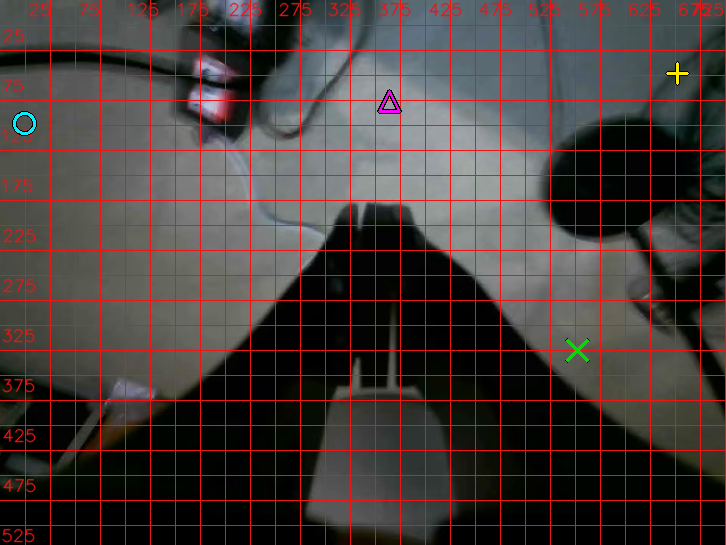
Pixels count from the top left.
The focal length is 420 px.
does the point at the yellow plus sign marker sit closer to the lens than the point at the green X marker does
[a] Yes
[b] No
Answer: [a]
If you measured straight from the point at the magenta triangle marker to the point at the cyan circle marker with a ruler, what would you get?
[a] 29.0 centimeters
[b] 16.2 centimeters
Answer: [a]
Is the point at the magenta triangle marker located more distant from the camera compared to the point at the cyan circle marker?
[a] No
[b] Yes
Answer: [a]
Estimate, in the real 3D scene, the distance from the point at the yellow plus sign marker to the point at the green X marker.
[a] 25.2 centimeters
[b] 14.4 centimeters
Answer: [a]
